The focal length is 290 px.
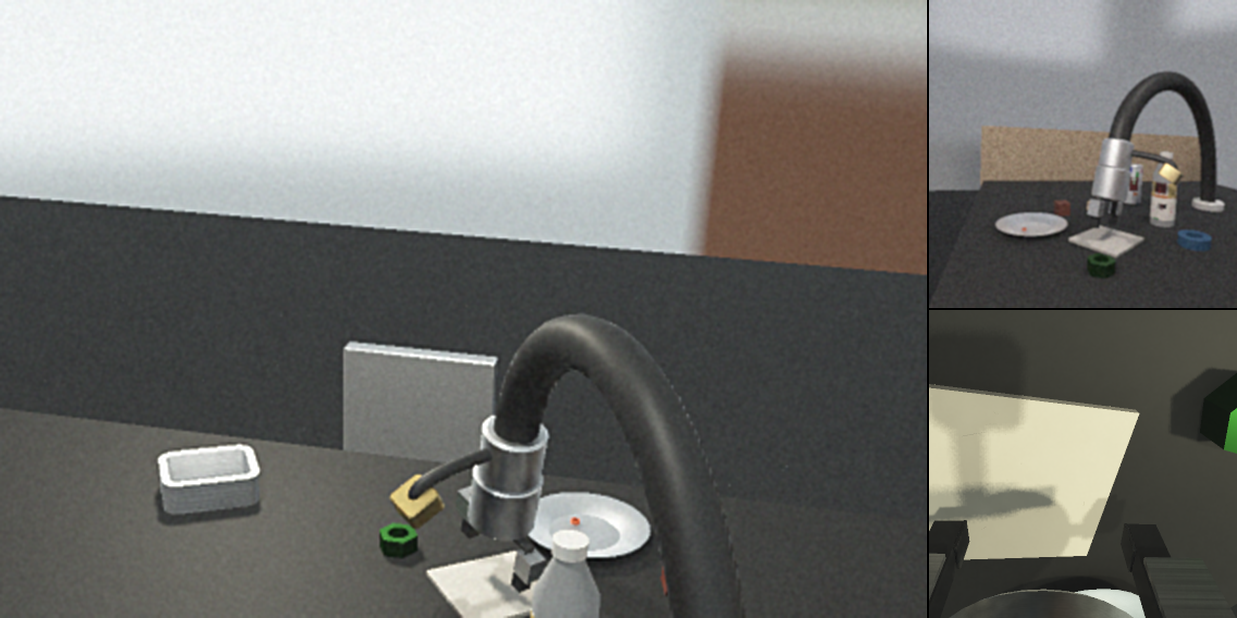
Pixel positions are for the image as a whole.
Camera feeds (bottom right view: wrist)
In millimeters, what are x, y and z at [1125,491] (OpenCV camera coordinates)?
(26, 17, 189)

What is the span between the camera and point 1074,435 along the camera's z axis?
0.149 m

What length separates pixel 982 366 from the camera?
12.0cm

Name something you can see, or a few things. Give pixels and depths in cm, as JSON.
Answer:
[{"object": "tile", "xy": [1016, 469], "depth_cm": 15.0}]

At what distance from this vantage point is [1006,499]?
0.159 meters

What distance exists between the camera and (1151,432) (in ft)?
0.553

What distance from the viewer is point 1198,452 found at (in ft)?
0.617

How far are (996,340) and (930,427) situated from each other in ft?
0.161

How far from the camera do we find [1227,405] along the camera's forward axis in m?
0.154

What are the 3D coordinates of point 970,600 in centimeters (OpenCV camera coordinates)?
(-8.0, 9.7, 20.5)

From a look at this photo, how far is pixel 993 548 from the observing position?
17.7 cm

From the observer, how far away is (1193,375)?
156mm
